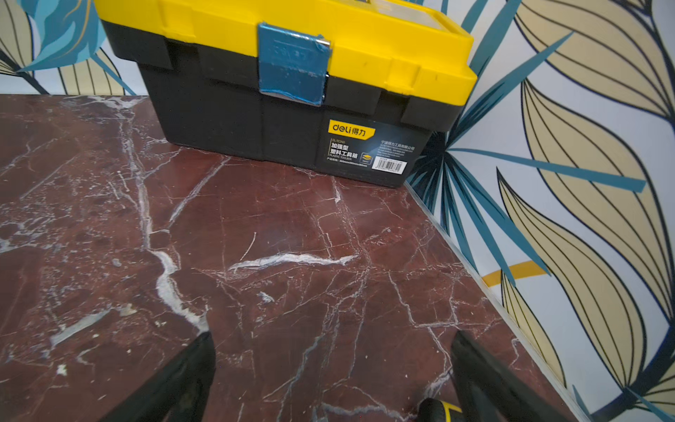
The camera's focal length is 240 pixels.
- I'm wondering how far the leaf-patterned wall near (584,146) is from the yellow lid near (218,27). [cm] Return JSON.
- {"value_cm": 35}
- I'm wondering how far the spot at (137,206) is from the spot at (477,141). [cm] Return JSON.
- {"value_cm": 41}
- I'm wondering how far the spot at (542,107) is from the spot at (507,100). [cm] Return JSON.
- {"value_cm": 4}
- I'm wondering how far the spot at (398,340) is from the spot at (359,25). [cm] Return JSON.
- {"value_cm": 27}
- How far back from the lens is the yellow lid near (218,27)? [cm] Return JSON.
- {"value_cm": 21}
